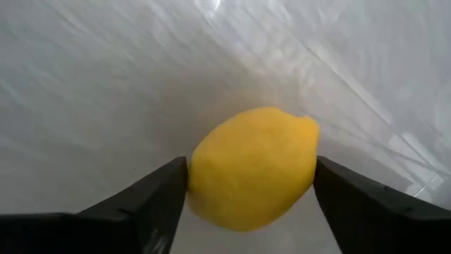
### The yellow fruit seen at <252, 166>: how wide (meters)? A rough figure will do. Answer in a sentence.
In reality, the yellow fruit seen at <252, 166> is 0.05 m wide.

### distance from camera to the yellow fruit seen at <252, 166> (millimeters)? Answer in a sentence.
The estimated depth of the yellow fruit seen at <252, 166> from the camera is 92 mm.

